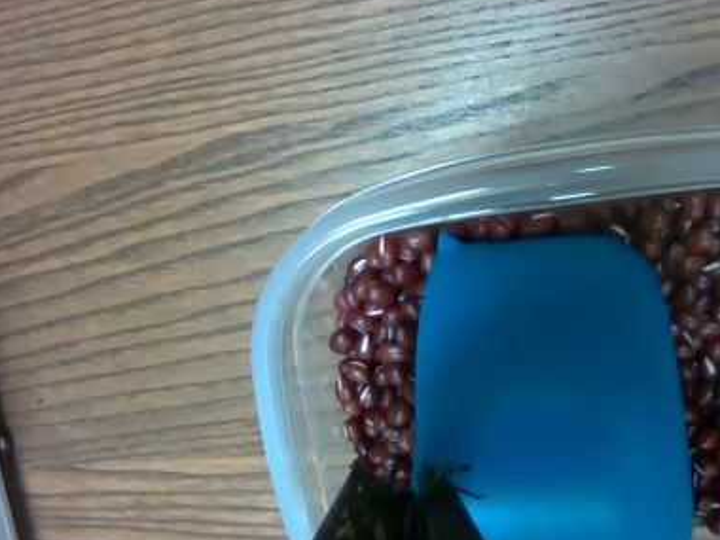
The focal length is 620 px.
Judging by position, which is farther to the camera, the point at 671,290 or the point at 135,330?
the point at 135,330

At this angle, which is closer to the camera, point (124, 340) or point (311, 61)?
point (311, 61)

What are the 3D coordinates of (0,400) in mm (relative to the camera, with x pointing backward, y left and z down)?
(-263, 146, 54)

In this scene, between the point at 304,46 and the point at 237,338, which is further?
the point at 237,338

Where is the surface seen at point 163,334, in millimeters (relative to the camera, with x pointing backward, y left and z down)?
(-238, 73, 24)

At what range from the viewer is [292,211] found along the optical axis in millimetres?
216

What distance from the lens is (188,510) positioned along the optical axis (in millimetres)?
250

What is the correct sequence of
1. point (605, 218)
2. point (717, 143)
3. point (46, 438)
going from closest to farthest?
point (717, 143)
point (605, 218)
point (46, 438)

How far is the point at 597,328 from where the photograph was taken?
0.123 metres

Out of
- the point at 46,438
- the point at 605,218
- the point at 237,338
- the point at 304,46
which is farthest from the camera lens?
the point at 46,438

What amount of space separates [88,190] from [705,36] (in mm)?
214

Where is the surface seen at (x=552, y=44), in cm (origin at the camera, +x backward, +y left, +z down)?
(-18.4, -5.9, -6.9)

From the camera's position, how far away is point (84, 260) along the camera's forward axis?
0.241 metres

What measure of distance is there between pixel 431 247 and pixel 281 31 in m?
0.100

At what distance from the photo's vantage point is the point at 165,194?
0.745 ft

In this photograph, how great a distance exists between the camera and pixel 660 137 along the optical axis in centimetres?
17.6

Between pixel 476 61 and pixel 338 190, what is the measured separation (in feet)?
0.201

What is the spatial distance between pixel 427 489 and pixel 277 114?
157 millimetres

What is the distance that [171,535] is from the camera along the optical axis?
10.02 inches

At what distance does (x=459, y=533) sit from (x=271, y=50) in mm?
177

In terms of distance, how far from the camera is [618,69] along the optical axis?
0.180 m

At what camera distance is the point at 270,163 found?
21.5 centimetres

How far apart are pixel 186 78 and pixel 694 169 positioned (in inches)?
6.53
